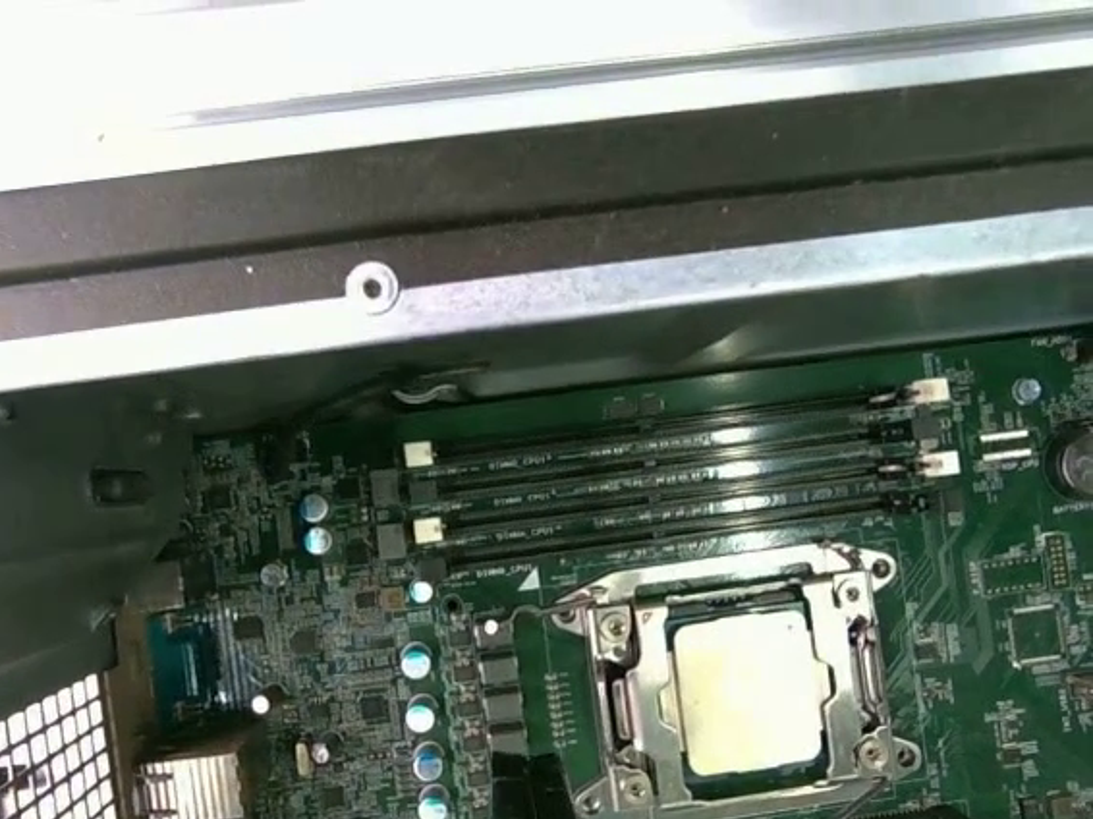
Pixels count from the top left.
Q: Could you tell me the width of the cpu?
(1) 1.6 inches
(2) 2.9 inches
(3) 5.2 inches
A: 1
